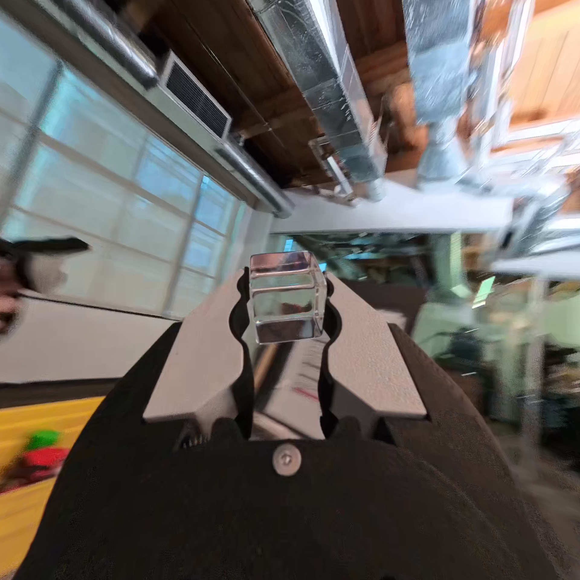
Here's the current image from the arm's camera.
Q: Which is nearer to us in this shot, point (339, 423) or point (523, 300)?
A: point (339, 423)
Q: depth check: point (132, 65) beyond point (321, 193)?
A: No
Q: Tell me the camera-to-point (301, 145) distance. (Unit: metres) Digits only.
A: 3.34
